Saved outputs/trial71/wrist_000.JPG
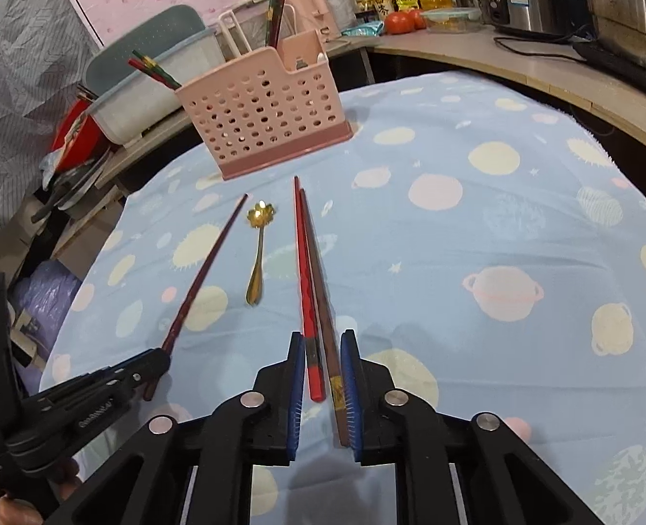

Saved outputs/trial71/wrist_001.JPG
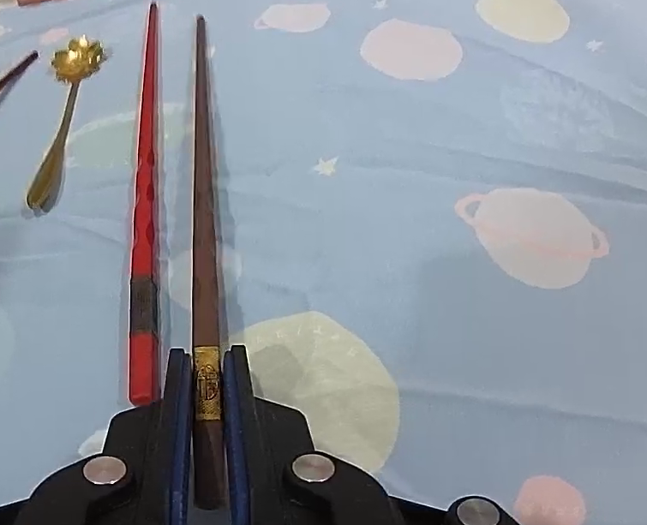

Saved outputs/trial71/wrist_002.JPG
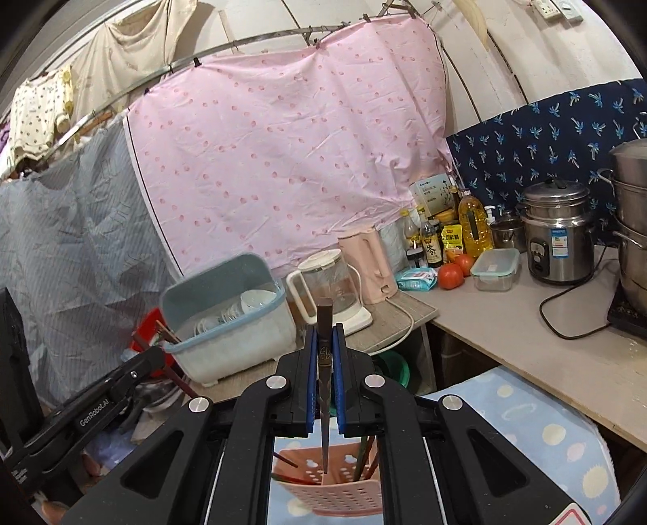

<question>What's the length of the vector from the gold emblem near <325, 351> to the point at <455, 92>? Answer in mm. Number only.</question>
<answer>1286</answer>
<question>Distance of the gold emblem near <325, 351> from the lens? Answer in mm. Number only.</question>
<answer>115</answer>
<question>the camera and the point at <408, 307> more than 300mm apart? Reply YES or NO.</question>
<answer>YES</answer>
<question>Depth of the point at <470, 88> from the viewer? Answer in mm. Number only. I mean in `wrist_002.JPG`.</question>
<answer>746</answer>
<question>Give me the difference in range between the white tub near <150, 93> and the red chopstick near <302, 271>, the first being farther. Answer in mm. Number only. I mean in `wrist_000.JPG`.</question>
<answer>361</answer>
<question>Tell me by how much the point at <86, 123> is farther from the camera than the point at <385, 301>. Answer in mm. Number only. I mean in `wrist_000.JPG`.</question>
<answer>426</answer>
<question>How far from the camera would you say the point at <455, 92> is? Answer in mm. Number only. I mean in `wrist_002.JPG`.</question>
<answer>832</answer>
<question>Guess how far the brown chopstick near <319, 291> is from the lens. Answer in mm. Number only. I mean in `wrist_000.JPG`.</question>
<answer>206</answer>
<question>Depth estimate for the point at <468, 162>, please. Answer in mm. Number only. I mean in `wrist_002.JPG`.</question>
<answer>927</answer>
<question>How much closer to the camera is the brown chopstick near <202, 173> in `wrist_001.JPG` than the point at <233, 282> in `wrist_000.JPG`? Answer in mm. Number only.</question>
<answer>64</answer>
